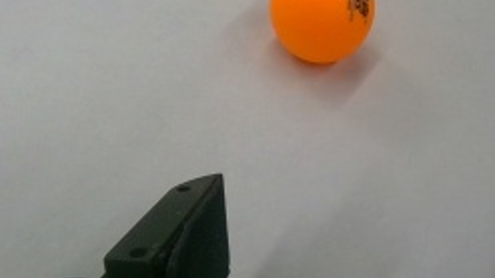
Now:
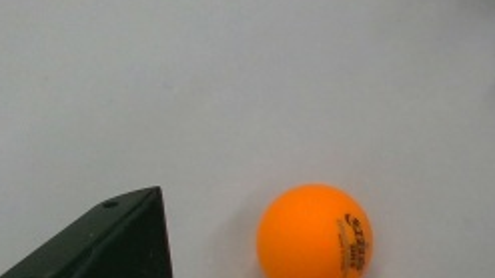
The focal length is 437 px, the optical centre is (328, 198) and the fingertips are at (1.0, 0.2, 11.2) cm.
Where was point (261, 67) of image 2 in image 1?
out of view
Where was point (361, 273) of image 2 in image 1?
[366, 24]
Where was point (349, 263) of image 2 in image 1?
[355, 4]
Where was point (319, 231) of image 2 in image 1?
out of view
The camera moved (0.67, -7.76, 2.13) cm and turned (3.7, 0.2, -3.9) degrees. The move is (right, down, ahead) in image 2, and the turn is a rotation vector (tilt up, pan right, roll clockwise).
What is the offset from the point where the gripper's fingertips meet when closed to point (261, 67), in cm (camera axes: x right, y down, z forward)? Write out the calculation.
In image 1: out of view, so can't triangulate
Depth by eye ≈ 21.6 cm
Right of the camera = (x - centre x) · depth / focal length = (261 - 328) · 21.6 / 437 = -3.3 cm
Down from the camera = (y - centre y) · depth / focal length = (67 - 198) · 21.6 / 437 = -6.5 cm
Offset = (right, down, depth) - fingertips = (-3.3, -6.5, 21.6) - (1.0, 0.2, 11.2) = (-4.3, -6.7, 10.4) cm
Would closing now pinch that exact spot? no
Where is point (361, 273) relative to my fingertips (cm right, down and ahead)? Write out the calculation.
In image 1: (366, 24)
Lens distortion: small
Without the rotation = (366, 24) rotated by (-3.7, -0.2, 3.9) degrees = (374, 59)
Shift in y = 59 - 273 = -214 px
Pixels from centre = 59 - 198 = -139 px
Depth = (focal length · move down - pixels from centre · move ahead) / shift = (437 · (-7.76) - (-139) · 2.13) / (-214) = (-3391.12 - (-296.07)) / (-214) = -3095.05 / (-214) = 14.5 cm
Right of the camera = (x - centre x) · depth / focal length = (361 - 328) · 14.5 / 437 = 1.1 cm
Down from the camera = (y - centre y) · depth / focal length = (273 - 198) · 14.5 / 437 = 2.5 cm
Offset = (right, down, depth) - fingertips = (1.1, 2.5, 14.5) - (1.0, 0.2, 11.2) = (0.1, 2.3, 3.3) cm
Would closing now pinch that exact spot? no
